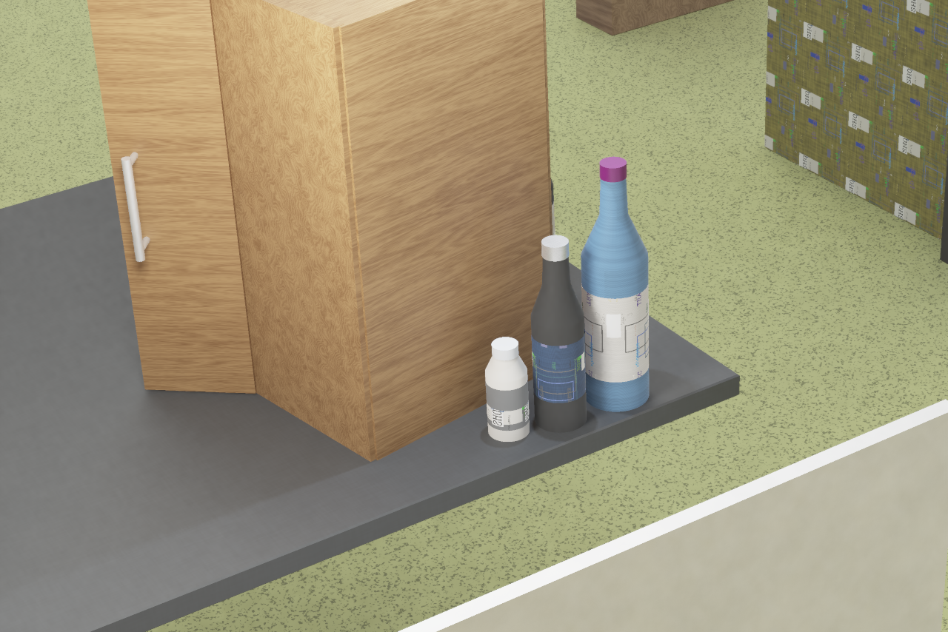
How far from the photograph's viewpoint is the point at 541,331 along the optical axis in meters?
2.295

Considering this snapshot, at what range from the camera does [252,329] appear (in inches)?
94.92

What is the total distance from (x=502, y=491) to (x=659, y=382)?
3.409ft

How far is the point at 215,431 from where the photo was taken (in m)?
2.390

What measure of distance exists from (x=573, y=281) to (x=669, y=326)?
1251 millimetres

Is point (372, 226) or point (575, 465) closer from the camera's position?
point (372, 226)

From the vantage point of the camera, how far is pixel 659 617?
2.008 metres

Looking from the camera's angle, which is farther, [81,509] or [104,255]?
[104,255]

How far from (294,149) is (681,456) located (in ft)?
4.839

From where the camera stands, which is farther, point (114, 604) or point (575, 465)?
point (575, 465)

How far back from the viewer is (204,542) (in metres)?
2.201

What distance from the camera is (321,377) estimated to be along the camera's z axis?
233.3 centimetres

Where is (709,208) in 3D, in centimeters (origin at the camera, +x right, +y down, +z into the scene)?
(49.3, -22.5, 430.9)

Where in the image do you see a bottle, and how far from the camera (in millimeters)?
(615, 300), 2313 millimeters

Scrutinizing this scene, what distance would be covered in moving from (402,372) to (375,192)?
0.231 meters

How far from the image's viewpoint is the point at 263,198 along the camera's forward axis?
228.5 centimetres

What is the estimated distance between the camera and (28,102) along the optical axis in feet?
16.306

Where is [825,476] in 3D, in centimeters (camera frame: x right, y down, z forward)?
(35.1, 16.1, 205.8)
